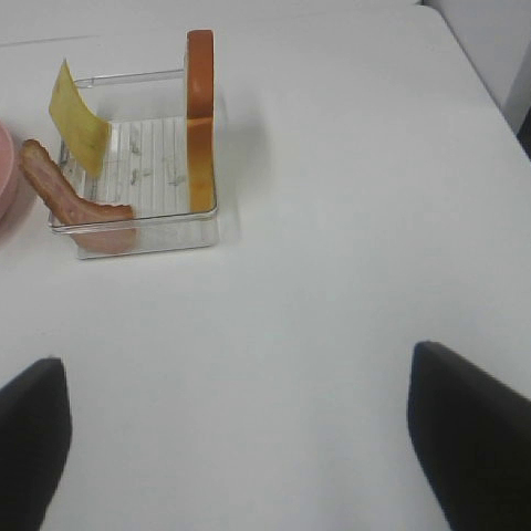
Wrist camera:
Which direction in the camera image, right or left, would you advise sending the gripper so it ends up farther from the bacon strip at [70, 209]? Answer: right
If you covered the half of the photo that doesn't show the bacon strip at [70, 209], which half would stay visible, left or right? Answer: left
